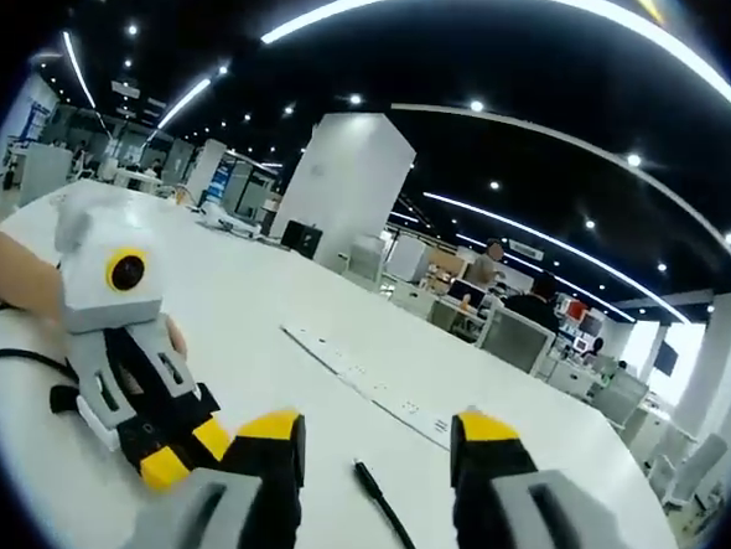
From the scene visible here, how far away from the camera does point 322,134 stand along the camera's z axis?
122.10 inches

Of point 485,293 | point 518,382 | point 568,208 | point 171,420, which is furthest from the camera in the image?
point 568,208

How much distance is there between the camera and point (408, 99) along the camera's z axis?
8.519 ft

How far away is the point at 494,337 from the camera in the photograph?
137.0cm

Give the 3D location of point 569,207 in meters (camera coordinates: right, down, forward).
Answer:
(3.030, -1.062, 2.954)

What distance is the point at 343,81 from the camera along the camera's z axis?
258.9cm

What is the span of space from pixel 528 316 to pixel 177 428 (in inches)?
71.92

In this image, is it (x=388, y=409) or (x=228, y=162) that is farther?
(x=228, y=162)

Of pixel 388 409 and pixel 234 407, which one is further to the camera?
pixel 388 409

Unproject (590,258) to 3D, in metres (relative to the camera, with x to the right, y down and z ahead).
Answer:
(4.007, -0.363, 3.396)

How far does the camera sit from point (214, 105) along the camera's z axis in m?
3.75

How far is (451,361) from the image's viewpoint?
523 mm

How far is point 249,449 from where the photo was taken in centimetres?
6.6

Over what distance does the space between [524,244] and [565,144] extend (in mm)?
3099

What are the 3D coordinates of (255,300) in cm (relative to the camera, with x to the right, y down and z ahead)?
(-18.7, 4.2, 41.7)

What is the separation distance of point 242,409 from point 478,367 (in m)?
0.54

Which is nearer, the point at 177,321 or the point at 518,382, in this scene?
the point at 177,321

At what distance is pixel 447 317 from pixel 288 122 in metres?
4.16

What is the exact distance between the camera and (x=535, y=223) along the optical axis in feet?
13.11

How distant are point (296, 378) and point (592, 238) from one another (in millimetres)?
5004

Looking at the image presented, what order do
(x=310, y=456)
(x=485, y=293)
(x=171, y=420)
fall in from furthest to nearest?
(x=485, y=293)
(x=310, y=456)
(x=171, y=420)

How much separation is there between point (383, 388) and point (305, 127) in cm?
475.1

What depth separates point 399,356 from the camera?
0.44 m
